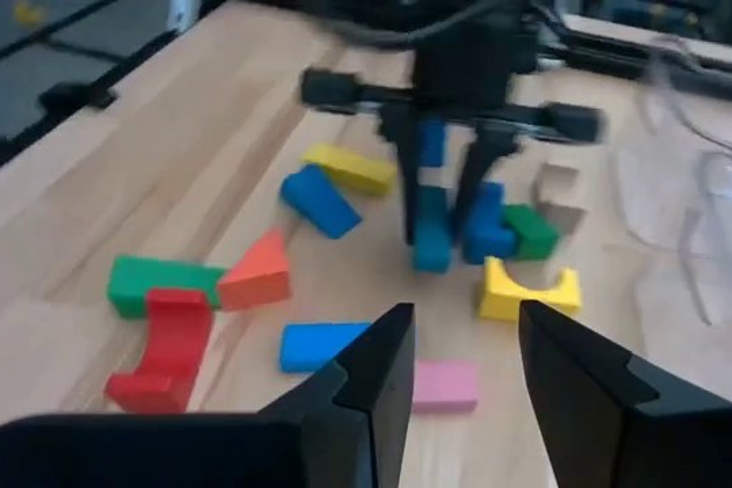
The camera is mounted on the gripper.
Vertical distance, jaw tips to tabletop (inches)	6.0
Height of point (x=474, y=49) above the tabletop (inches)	6.0
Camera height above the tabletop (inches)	9.7
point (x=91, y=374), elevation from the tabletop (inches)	0.0
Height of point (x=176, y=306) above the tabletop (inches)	1.0
